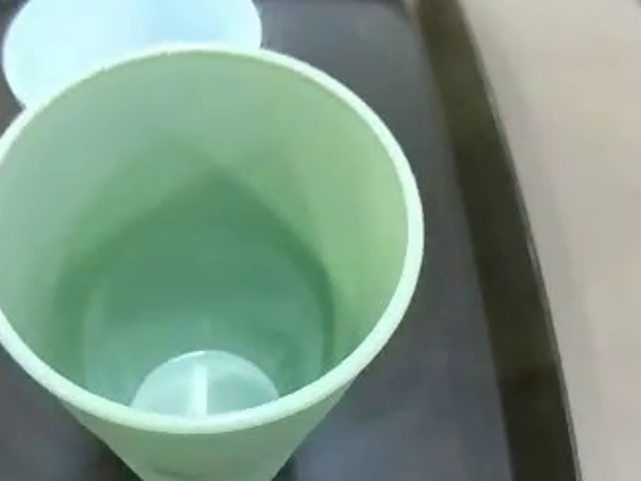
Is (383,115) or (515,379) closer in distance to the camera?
(515,379)

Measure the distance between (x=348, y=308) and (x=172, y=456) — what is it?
0.214 feet

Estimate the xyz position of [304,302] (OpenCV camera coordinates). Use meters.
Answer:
(-0.005, 0.019, 0.223)

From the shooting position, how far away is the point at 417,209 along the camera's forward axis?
0.459 feet

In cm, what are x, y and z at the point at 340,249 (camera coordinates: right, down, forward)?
(0.5, 0.2, 18.4)

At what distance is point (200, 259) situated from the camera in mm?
226

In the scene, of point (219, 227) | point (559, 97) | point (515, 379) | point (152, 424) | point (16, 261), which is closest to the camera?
point (152, 424)

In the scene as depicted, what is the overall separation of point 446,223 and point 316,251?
0.503 ft

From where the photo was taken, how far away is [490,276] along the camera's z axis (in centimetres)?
32.0

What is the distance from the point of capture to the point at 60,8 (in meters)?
0.312

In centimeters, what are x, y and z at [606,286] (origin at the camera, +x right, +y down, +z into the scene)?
(14.3, 2.0, 33.9)

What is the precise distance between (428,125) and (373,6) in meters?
0.092

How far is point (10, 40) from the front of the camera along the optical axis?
0.293 metres

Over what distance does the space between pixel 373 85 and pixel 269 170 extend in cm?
20.8

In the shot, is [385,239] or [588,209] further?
[588,209]

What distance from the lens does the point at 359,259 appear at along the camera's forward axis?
6.76 inches

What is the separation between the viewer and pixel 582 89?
1.342 feet

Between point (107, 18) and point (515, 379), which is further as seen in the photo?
point (107, 18)

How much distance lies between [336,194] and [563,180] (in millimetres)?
234

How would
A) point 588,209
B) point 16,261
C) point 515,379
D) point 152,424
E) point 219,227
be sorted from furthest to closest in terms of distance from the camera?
point 588,209 → point 515,379 → point 219,227 → point 16,261 → point 152,424

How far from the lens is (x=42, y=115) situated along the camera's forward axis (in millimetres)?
143

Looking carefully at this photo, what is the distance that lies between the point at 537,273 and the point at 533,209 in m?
0.064

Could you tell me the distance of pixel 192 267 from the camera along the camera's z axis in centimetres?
22.8
